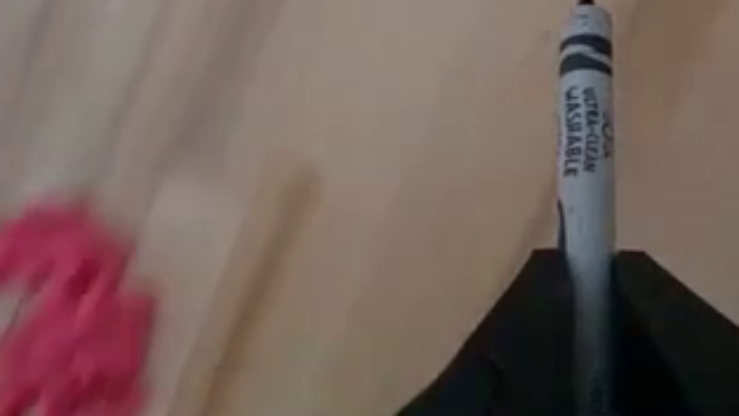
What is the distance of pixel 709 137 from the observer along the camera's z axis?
0.18m

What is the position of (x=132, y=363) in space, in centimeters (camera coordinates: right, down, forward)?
(-8.2, 5.5, 29.7)

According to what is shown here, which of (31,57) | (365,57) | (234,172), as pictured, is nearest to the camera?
(365,57)

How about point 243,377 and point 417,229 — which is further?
point 243,377

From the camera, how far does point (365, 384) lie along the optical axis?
0.24m

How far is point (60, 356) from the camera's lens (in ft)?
1.03

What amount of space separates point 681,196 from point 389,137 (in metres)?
0.09

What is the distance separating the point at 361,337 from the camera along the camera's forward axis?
0.24 m

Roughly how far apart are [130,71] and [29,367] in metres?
0.12

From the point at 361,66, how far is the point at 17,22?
0.17 m

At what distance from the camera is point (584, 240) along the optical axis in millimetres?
97

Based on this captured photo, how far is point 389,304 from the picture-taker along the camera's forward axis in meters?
0.24

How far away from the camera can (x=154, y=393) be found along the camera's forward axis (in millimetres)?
299

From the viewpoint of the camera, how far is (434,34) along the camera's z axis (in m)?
0.23

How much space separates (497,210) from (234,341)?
0.11 m

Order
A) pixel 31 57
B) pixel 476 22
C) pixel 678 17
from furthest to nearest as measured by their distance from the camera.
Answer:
pixel 31 57 > pixel 476 22 > pixel 678 17

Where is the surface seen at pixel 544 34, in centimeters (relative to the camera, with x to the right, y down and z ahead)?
(4.9, -4.8, 20.5)

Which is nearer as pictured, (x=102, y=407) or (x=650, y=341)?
(x=650, y=341)

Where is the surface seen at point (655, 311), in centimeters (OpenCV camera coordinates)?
(3.1, 1.2, 8.0)

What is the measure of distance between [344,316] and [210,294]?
0.188 feet

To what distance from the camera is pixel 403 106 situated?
0.23 m

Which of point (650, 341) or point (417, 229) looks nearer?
point (650, 341)

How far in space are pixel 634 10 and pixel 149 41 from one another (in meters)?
0.18
